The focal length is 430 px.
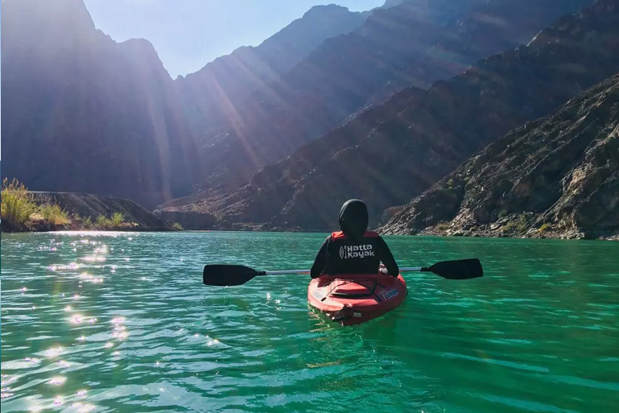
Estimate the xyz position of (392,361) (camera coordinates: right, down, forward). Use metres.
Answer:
(1.31, 2.44, 6.77)

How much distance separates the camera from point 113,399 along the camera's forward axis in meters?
5.32

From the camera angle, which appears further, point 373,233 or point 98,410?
point 373,233

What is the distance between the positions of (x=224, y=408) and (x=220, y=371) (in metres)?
1.22

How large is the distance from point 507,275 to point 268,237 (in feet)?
173

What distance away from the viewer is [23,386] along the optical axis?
18.5 ft

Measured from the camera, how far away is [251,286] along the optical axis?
15.2 meters

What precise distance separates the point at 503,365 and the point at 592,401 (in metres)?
1.41

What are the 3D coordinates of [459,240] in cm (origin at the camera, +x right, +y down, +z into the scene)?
(1950, 440, 5572)

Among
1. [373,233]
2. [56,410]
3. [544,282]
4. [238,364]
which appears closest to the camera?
[56,410]

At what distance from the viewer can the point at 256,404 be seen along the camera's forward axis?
522cm

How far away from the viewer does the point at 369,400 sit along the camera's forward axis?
529cm

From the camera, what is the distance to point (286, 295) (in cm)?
1294

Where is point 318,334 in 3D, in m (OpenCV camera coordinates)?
(0.17, 2.48, 8.30)

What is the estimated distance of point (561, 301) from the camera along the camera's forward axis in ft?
38.8

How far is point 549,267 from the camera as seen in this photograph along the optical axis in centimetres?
2091

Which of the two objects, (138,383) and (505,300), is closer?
(138,383)

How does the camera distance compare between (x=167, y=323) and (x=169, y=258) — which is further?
(x=169, y=258)

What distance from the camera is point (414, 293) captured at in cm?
1363

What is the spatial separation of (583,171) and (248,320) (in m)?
70.5

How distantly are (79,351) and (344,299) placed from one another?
4.90 metres

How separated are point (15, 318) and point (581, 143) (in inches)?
3228

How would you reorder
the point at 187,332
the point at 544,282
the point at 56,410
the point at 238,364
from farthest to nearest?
the point at 544,282 > the point at 187,332 > the point at 238,364 > the point at 56,410
